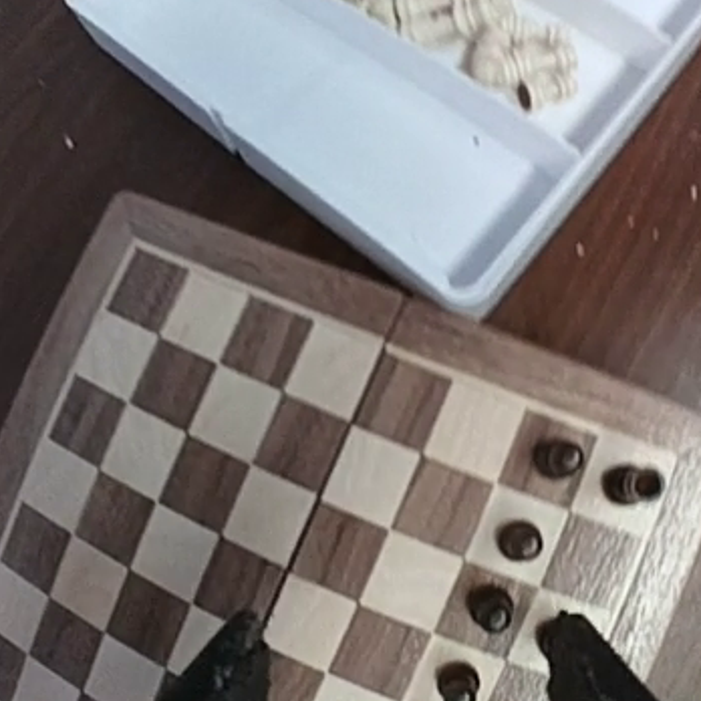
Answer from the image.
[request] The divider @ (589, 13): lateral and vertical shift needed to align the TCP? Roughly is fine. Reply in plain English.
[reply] Approximately 9 centimeters right and 9 centimeters up.
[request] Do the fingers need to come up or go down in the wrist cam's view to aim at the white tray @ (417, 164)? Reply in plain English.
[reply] It has to go up to point at the white tray @ (417, 164).
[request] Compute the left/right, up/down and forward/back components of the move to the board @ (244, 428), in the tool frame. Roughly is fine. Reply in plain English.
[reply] In the end effector's own frame, reaching the board @ (244, 428) takes a move of 6 centimeters left, 6 centimeters down and 15 centimeters forward.
